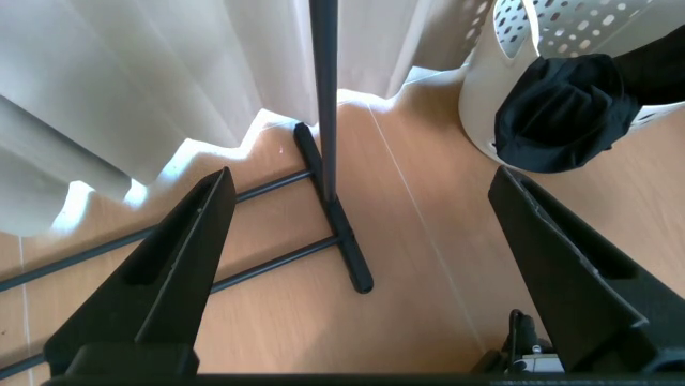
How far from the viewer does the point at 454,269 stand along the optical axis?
0.74m

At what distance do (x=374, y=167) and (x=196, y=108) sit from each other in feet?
1.31

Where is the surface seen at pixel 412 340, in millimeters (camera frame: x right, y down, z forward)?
(147, 296, 695)

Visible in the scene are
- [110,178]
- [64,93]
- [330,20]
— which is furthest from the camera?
[110,178]

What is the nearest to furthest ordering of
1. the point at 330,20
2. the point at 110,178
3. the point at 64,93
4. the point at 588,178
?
the point at 330,20 → the point at 64,93 → the point at 110,178 → the point at 588,178

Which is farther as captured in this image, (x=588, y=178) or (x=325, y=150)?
(x=588, y=178)

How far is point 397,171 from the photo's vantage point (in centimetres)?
82.0

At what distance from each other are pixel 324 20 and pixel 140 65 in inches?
15.01

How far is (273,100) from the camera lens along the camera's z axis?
2.517ft

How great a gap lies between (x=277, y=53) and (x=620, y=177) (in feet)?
2.72

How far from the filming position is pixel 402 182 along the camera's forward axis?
0.81m

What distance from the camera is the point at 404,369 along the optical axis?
26.47 inches

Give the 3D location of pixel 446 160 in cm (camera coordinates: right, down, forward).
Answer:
(25.6, -7.4, 83.2)

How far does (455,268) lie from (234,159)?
552 millimetres

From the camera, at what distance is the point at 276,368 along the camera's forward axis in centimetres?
67.1

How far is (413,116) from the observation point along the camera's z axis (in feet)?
2.86

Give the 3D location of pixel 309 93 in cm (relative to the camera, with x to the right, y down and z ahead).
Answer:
(-5.9, -19.9, 71.5)

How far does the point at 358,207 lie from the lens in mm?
787

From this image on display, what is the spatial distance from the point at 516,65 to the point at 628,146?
1.778 feet

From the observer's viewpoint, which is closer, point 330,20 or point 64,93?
point 330,20

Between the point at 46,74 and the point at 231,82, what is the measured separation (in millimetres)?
273

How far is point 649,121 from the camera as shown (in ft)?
1.91

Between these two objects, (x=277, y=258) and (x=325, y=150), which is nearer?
(x=325, y=150)
